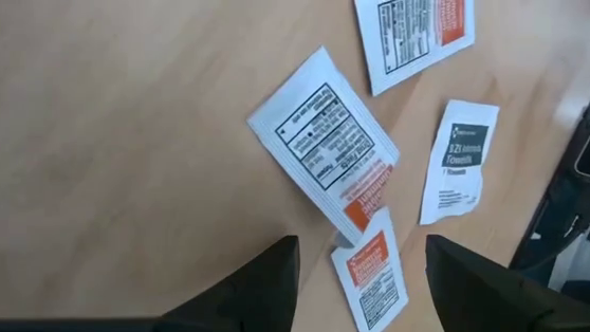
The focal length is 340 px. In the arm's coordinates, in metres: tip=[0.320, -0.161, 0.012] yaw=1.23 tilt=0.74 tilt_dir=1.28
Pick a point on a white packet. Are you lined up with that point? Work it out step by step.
White packet: at (317, 130)
Going straight down, the gripper lands at: (328, 235)
Gap right in the image: about -0.007 m
Gap up in the image: about 0.038 m
Image right, in the arm's axes = (cos(yaw), sin(yaw)) = (cos(1.23), sin(1.23)) = (0.334, 0.942)
Image up, in the arm's axes = (-sin(yaw), cos(yaw)) = (-0.942, 0.334)
Move = gap right * image right + gap up * image up = -0.007 * (0.334, 0.942) + 0.038 * (-0.942, 0.334) = (-0.038, 0.006) m
Goal = tip + move = (0.320, -0.161) + (-0.038, 0.006) = (0.282, -0.155) m
Distance to move = sqrt((-0.038)^2 + 0.006^2) = 0.038 m
Lined up (within 0.02 m)? 0.038 >= 0.02, so no
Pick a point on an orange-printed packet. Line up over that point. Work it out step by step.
Orange-printed packet: at (367, 263)
Going straight down, the gripper lands at: (328, 235)
Gap right in the image: about 0.021 m
Gap up in the image: about -0.019 m
Image right, in the arm's axes = (cos(yaw), sin(yaw)) = (cos(1.23), sin(1.23)) = (0.334, 0.942)
Image up, in the arm's axes = (-sin(yaw), cos(yaw)) = (-0.942, 0.334)
Move = gap right * image right + gap up * image up = 0.021 * (0.334, 0.942) + (-0.019) * (-0.942, 0.334) = (0.025, 0.013) m
Goal = tip + move = (0.320, -0.161) + (0.025, 0.013) = (0.345, -0.148) m
Distance to move = sqrt(0.025^2 + 0.013^2) = 0.028 m
Lined up already (within 0.02 m)? 0.028 >= 0.02, so no
